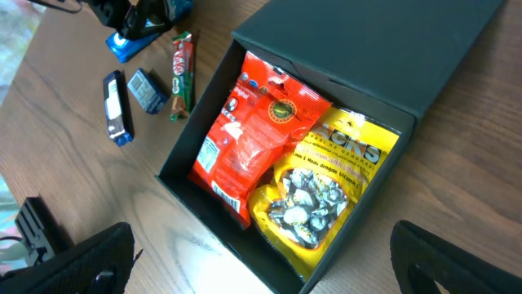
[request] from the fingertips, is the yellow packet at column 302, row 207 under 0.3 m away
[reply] yes
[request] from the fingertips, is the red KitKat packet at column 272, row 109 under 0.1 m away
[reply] no
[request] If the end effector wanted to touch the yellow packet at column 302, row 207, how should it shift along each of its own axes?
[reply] right by 0.041 m, then down by 0.088 m, then forward by 0.136 m
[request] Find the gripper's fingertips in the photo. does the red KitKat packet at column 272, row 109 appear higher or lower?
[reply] higher
